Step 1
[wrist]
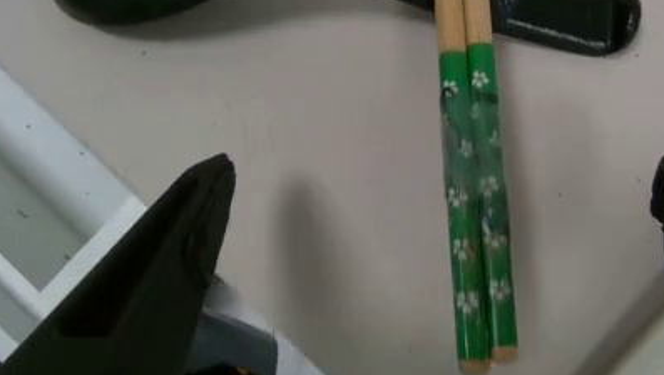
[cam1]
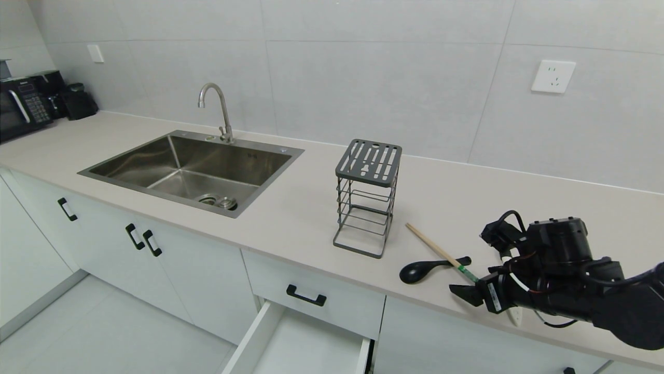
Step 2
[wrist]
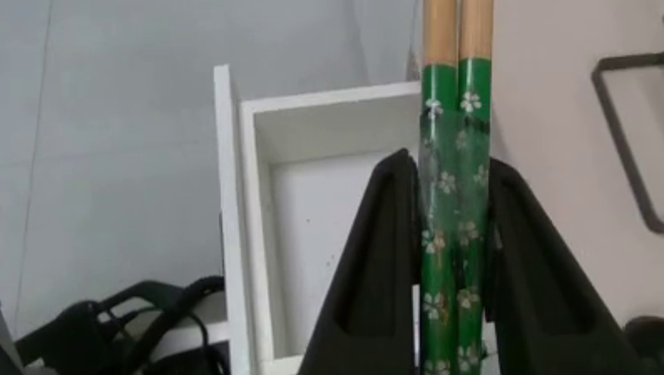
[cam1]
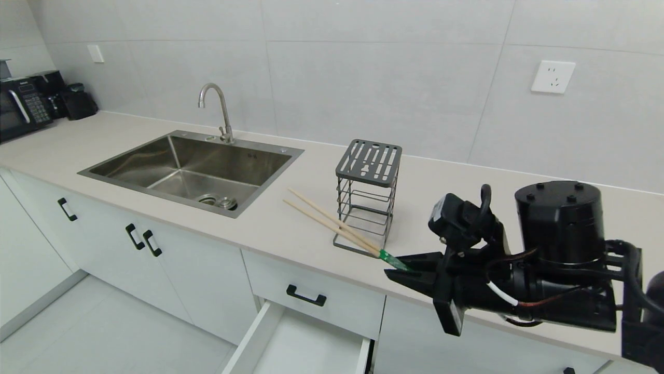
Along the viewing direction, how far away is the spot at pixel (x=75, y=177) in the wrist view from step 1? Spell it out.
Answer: six hundred nine millimetres
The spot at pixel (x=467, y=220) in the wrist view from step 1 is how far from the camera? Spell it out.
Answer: one hundred twenty millimetres
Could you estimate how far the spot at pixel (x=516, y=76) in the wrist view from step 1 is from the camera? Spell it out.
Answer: one hundred fifty-one millimetres
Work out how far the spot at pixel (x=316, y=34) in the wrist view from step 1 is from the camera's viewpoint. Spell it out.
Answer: one hundred sixty millimetres
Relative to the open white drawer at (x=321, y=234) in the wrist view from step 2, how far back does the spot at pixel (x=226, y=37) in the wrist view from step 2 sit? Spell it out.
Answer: five hundred forty-nine millimetres
